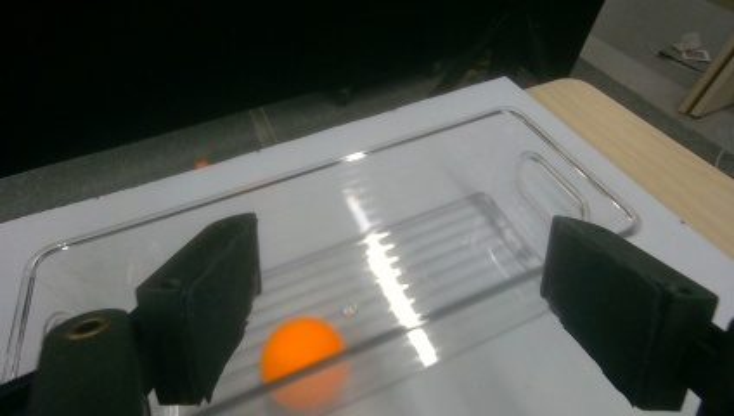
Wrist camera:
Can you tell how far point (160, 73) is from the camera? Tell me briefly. Estimated at 1.013 m.
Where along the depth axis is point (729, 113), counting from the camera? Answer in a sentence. The camera is 1.366 m from point (729, 113).
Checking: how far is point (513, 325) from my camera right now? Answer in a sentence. It's roughly 0.211 m from the lens.
